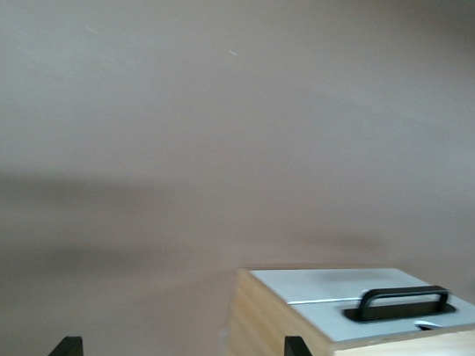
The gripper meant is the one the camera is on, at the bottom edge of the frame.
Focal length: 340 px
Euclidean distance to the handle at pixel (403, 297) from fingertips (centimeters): 37.0
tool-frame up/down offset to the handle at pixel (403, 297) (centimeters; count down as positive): 6.5
